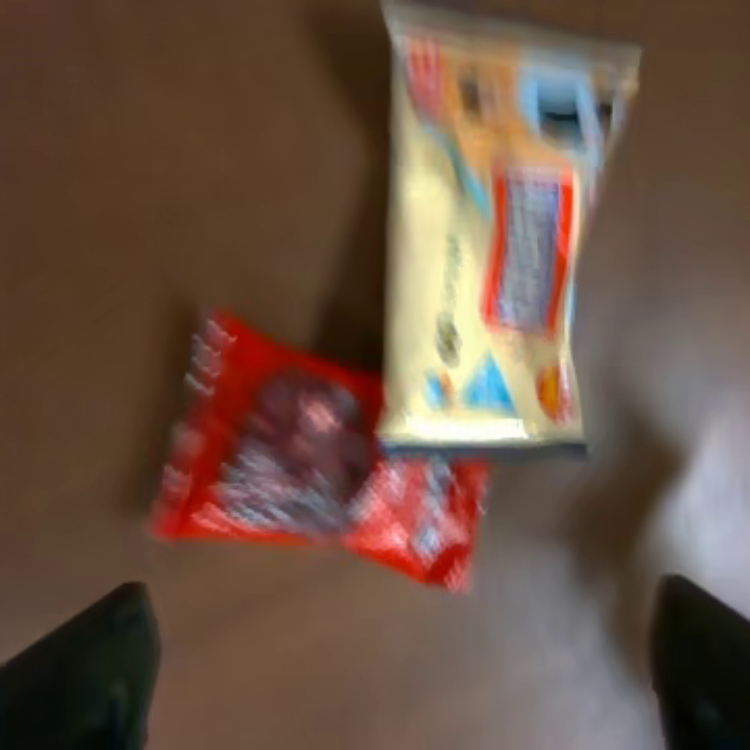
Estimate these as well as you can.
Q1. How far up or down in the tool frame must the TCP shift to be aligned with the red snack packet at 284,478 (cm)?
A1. down: 11.9 centimeters

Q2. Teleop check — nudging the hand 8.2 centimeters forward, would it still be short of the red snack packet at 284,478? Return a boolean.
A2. true

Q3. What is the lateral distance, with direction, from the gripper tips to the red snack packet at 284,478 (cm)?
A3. left: 6.0 centimeters

